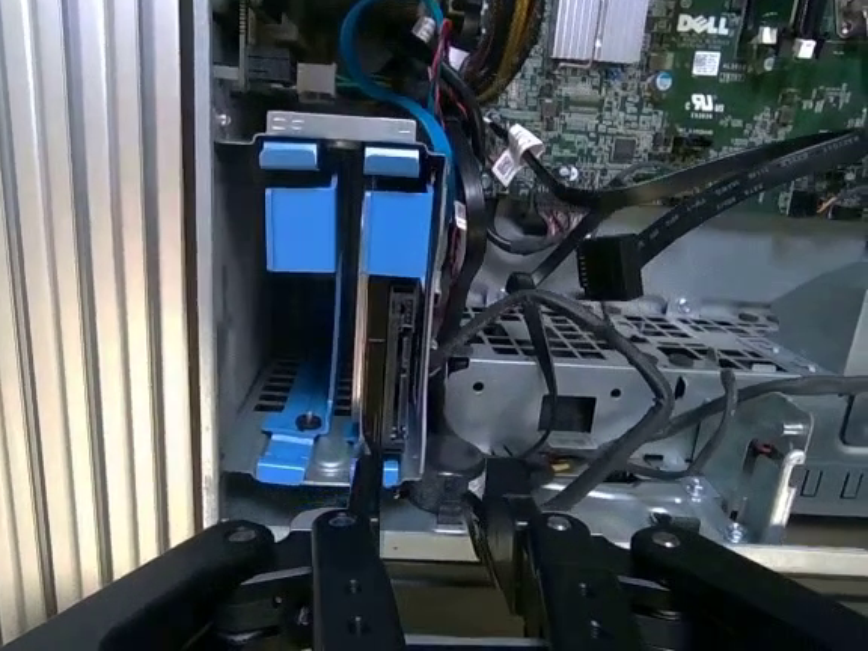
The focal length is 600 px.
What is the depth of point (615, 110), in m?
0.30
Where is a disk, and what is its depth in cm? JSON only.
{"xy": [394, 363], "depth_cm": 20.0}
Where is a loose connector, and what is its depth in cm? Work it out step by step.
Position in the image: (605, 268)
Opposite edges: (606, 237), (613, 300)
Span in the image = √((613 - 606)² + (300 - 237)²) = 63 px
Physical span ≈ 1.4 cm
Distance = focal length × physical span / span in the image = 600 × 1.4 / 63 = 13.3 cm
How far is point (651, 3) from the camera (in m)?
0.29
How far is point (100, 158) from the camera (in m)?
0.33
